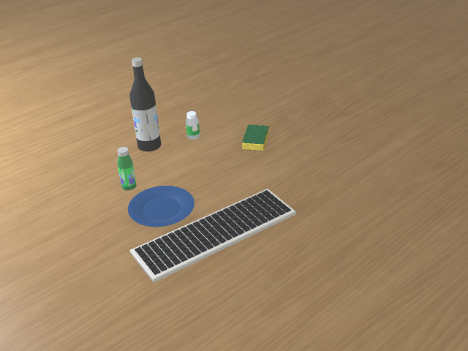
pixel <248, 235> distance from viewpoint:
1.59 m.
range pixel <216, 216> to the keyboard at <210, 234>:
0.08 m.
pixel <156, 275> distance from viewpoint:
1.48 m.
